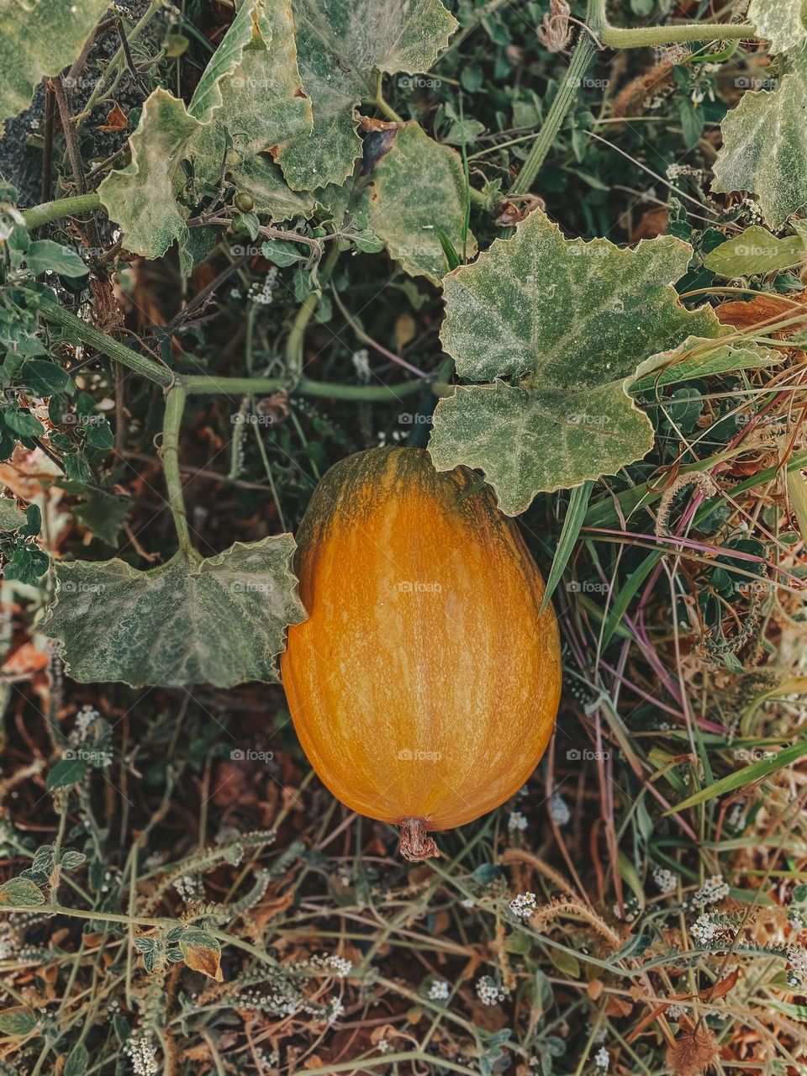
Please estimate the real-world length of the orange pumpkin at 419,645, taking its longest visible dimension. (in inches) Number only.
10.1
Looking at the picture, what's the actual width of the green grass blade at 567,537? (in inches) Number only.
0.4
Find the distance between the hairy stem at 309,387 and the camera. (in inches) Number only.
40.2
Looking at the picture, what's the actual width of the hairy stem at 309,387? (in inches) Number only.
0.4
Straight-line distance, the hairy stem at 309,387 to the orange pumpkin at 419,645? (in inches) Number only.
10.0
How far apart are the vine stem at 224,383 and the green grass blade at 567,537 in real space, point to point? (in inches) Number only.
10.4
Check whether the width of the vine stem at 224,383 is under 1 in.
yes
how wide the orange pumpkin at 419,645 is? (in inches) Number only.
6.9
